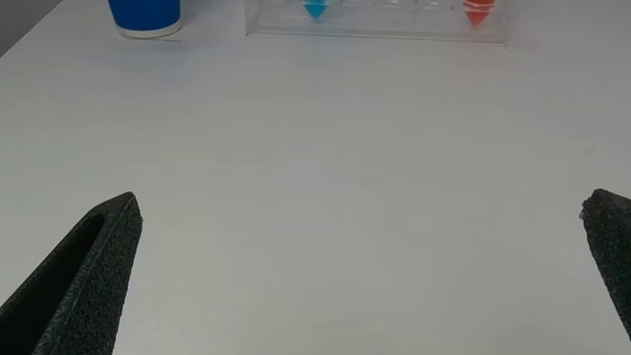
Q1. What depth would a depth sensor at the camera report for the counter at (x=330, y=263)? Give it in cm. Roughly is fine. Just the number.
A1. 30

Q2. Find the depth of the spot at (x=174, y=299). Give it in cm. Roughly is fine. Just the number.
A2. 28

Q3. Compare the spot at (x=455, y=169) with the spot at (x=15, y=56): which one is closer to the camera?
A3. spot at (x=455, y=169)

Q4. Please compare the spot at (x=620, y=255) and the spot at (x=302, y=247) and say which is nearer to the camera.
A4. spot at (x=620, y=255)

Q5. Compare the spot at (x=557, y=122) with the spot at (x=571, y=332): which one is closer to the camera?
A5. spot at (x=571, y=332)

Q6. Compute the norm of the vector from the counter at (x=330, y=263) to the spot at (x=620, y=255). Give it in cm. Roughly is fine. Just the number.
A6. 20

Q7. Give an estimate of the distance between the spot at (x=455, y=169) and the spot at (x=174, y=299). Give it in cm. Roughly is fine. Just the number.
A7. 20

